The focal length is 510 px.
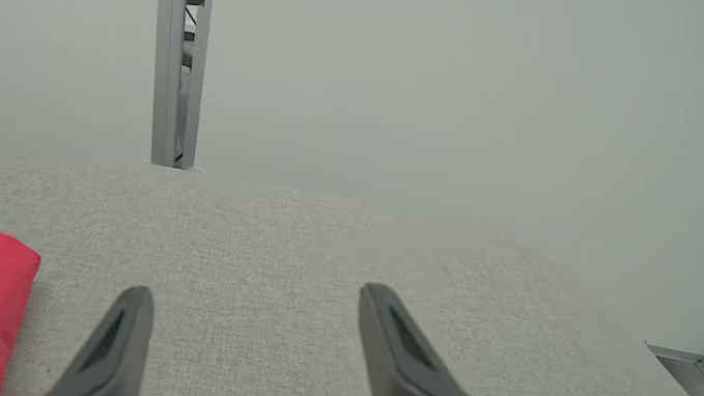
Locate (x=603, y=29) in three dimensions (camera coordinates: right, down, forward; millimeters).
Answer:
(274, -186, 628)

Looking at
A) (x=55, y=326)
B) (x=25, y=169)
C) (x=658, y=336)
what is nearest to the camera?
(x=55, y=326)

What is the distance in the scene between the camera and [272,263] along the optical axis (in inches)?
12.89

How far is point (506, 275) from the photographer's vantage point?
0.413 metres

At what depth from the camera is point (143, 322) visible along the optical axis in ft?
0.302

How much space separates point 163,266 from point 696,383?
993 mm

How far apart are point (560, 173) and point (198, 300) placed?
557 millimetres

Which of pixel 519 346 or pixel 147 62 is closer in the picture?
pixel 519 346

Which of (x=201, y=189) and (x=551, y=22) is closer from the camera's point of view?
(x=201, y=189)

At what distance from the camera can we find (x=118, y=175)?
0.368 meters

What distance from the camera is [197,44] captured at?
54.3 cm

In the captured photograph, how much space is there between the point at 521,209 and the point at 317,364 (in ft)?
1.691

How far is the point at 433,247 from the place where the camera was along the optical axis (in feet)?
1.366

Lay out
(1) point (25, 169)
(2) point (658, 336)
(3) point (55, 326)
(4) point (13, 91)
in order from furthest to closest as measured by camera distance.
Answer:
1. (2) point (658, 336)
2. (4) point (13, 91)
3. (1) point (25, 169)
4. (3) point (55, 326)

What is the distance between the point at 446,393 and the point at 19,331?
0.216m

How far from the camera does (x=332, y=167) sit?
629 millimetres

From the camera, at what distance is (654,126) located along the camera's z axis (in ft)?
2.305

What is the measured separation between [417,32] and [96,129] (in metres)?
0.381

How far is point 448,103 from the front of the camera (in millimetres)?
625

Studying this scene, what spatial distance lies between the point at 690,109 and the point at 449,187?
0.991ft

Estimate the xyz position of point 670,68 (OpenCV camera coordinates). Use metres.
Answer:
(0.364, -0.150, 0.670)

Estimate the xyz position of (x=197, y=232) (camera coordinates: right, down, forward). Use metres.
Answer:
(-0.104, 0.024, 0.333)

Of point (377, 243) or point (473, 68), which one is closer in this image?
point (377, 243)
